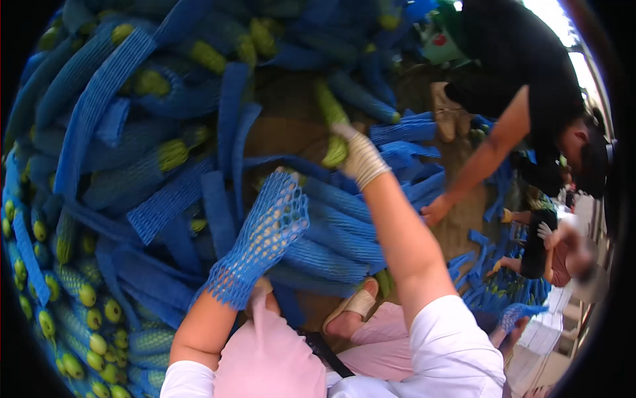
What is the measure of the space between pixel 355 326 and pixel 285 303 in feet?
0.70

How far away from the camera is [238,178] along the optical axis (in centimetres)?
37.2

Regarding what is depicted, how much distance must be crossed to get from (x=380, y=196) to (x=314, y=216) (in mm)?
166

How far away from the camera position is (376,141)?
0.54 m

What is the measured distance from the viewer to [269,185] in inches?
12.05

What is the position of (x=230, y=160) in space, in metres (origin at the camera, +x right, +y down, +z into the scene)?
(-0.158, -0.064, 0.383)

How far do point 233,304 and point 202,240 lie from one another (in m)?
0.18

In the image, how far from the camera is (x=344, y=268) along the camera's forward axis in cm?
41.5

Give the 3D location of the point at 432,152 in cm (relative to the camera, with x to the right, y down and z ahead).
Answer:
(40.6, -13.1, 57.5)

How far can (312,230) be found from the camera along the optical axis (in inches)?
16.52

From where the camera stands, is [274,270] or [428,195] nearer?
[274,270]

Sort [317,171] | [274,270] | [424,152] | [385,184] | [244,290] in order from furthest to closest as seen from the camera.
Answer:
1. [424,152]
2. [317,171]
3. [274,270]
4. [385,184]
5. [244,290]

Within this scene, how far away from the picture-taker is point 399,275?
0.28 metres

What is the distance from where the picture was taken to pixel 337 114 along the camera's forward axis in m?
0.39

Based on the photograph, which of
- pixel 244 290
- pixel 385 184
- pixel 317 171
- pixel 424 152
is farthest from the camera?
pixel 424 152

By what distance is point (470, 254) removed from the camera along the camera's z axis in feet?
2.44

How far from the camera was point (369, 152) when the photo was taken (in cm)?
33.8

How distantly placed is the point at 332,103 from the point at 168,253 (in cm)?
47.7

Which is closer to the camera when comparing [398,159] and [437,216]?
[398,159]

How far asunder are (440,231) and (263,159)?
70.8 centimetres

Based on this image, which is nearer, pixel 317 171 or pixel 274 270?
pixel 274 270

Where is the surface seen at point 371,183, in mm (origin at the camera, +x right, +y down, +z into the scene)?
(105, -15, 337)

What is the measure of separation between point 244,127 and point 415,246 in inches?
14.13
